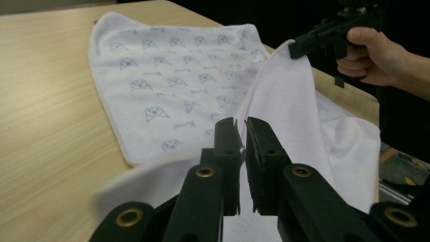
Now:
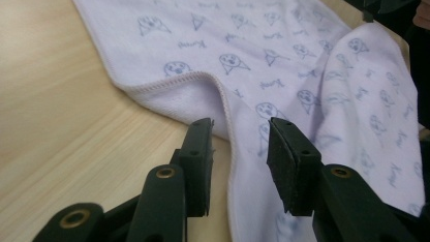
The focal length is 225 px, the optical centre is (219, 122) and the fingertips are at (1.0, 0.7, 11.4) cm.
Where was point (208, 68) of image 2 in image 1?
[196, 143]
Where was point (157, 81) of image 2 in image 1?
[157, 156]
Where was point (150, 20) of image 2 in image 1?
[154, 109]
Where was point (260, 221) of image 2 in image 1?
out of view
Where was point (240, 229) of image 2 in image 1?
out of view
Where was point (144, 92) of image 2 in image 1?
[148, 166]
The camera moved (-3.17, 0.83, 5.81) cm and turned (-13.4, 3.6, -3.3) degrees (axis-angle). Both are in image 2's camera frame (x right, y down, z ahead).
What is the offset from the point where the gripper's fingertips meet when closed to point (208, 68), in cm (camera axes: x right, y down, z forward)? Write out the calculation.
Match in image 1: (196, 143)
Lens distortion: small
With the camera's turn undone = (196, 143) rotated by (13.4, -3.6, 3.3) degrees = (182, 88)
Shift in x = 182 - 208 = -26 px
Pixels from centre = 182 - 219 = -37 px
Depth = (focal length × move right - pixels from centre × move ahead) / shift = (225 × (-3.17) - (-37) × 5.81) / (-26) = (-713.25 - (-214.97)) / (-26) = -498.28 / (-26) = 19.2 cm
Right of the camera = (x - centre x) × depth / focal length = (208 - 219) × 19.2 / 225 = -0.9 cm
Down from the camera = (y - centre y) × depth / focal length = (68 - 122) × 19.2 / 225 = -4.6 cm
From the fingertips = (right, down, depth) - fingertips = (-0.9, -4.6, 19.2) - (1.0, 0.7, 11.4) = (-1.9, -5.3, 7.8) cm
Is that point where the fingertips would close? no
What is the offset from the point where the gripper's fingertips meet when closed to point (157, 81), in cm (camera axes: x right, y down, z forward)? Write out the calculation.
Match in image 1: (157, 156)
Lens distortion: small, but there's too little parallax to triangulate reliably
Depth by eye ≈ 15.2 cm
Right of the camera = (x - centre x) × depth / focal length = (157 - 219) × 15.2 / 225 = -4.2 cm
Down from the camera = (y - centre y) × depth / focal length = (81 - 122) × 15.2 / 225 = -2.8 cm
From the fingertips = (right, down, depth) - fingertips = (-4.2, -2.8, 15.2) - (1.0, 0.7, 11.4) = (-5.2, -3.5, 3.8) cm
Is that point where the fingertips would close? no
